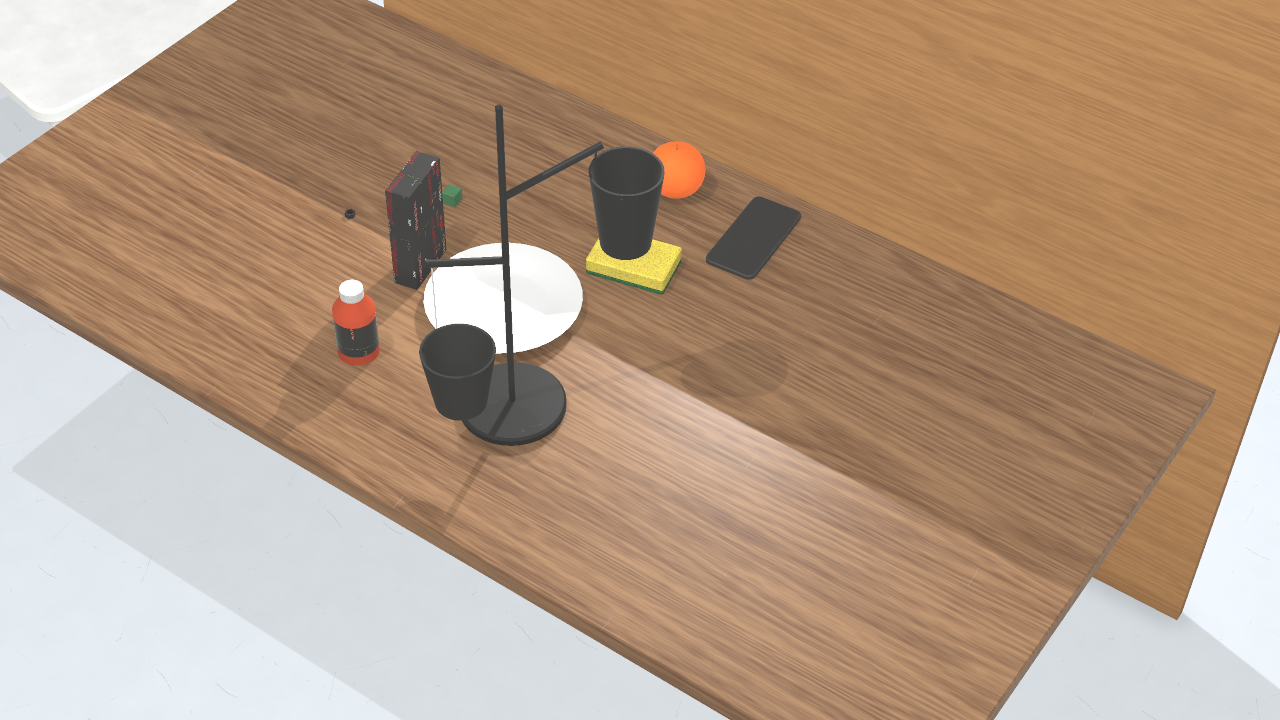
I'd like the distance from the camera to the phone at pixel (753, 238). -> About 2.71 m
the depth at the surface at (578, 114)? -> About 2.90 m
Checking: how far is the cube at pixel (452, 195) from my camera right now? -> About 2.74 m
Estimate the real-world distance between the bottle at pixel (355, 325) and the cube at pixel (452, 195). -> About 0.33 m
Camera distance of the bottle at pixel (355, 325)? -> About 2.49 m
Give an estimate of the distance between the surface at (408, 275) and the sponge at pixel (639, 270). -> About 0.31 m
